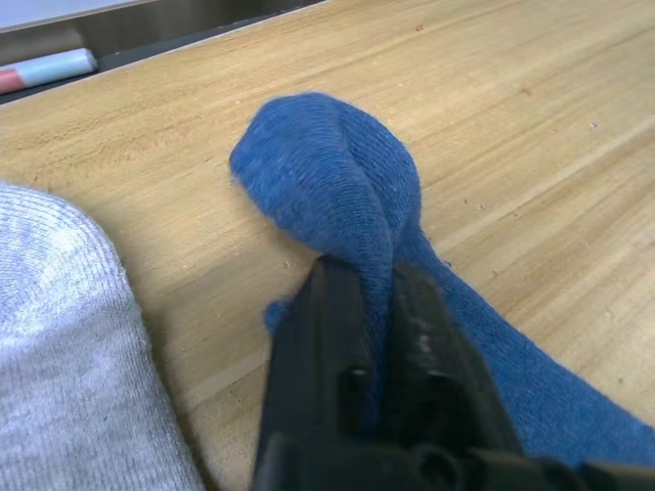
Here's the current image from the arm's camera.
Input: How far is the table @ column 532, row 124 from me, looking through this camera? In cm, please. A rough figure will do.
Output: roughly 16 centimetres
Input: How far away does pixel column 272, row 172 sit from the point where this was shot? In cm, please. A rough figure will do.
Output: roughly 10 centimetres
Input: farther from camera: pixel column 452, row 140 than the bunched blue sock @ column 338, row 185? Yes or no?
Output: yes
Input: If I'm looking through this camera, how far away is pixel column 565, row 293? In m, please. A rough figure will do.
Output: roughly 0.13 metres
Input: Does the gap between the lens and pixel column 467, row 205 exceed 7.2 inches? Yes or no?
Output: no
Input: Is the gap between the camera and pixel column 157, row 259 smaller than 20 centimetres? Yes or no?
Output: yes
